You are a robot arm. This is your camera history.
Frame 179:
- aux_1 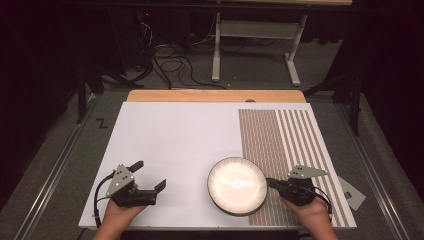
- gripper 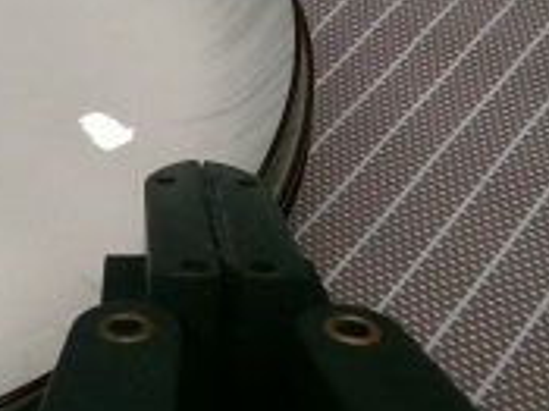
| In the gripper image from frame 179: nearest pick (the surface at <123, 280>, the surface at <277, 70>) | The surface at <123, 280>. |
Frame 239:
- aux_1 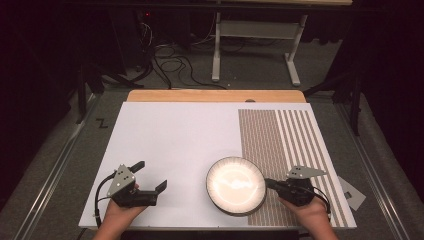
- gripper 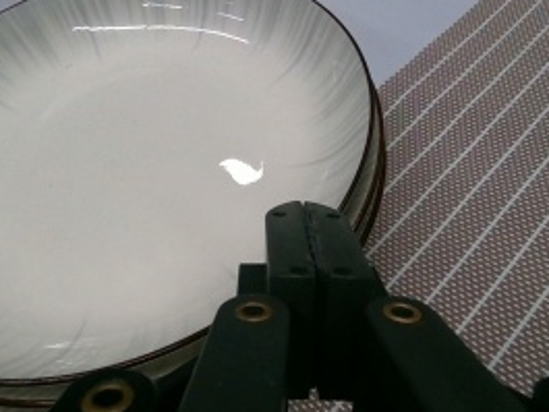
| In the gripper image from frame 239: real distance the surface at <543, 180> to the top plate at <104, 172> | 0.179 metres. |
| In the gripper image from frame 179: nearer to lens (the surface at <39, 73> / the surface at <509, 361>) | The surface at <509, 361>. |
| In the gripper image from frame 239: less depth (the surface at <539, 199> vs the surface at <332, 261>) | The surface at <332, 261>. |
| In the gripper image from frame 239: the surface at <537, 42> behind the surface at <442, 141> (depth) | 0.028 metres. |
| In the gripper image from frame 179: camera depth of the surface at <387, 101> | 0.191 metres. |
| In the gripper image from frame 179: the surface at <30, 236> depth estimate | 0.160 metres. |
